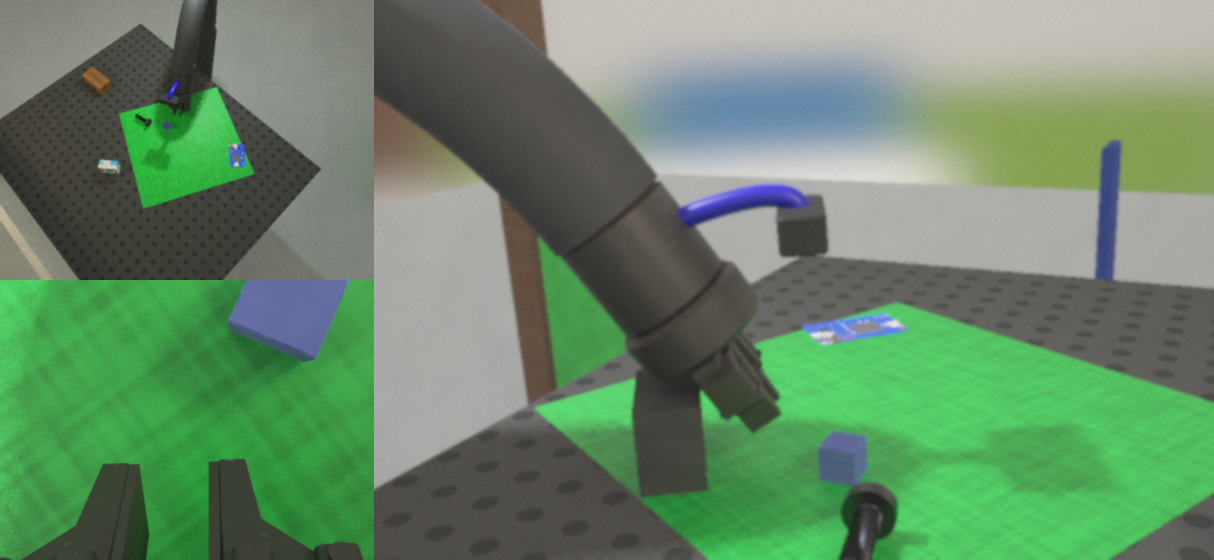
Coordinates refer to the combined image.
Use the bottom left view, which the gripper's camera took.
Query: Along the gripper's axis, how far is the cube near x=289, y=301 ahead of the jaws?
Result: approximately 31 mm
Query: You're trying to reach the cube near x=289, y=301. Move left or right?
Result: right
